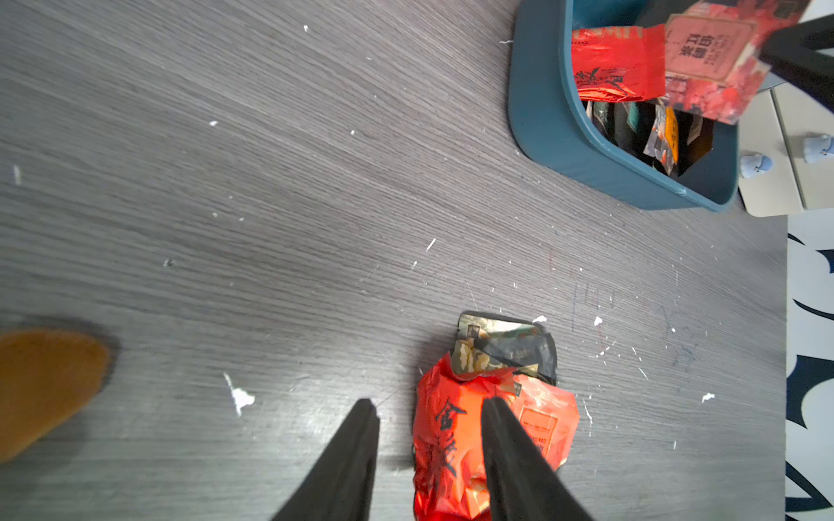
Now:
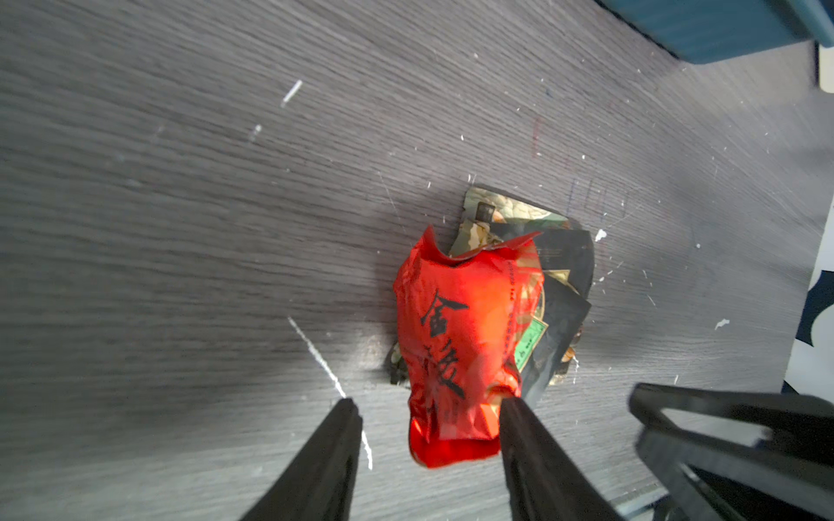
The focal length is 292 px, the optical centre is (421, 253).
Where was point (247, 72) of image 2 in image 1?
[413, 236]
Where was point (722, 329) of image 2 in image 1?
[709, 402]
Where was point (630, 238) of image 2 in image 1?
[619, 323]
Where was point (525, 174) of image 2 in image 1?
[546, 281]
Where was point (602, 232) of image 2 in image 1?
[599, 319]
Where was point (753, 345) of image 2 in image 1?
[742, 421]
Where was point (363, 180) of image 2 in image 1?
[460, 287]
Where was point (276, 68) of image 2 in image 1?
[425, 233]
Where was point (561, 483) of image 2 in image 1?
on the gripper
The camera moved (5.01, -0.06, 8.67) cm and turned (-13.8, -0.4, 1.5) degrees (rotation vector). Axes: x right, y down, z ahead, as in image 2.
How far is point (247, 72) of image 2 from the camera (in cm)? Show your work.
In image 1: (413, 236)
Lens distortion: small, but non-square pixels can throw off triangulation
Estimated depth ≈ 9.2 cm
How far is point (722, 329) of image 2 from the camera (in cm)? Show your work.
In image 1: (709, 402)
Lens distortion: small, but non-square pixels can throw off triangulation
Estimated depth ≈ 29.8 cm
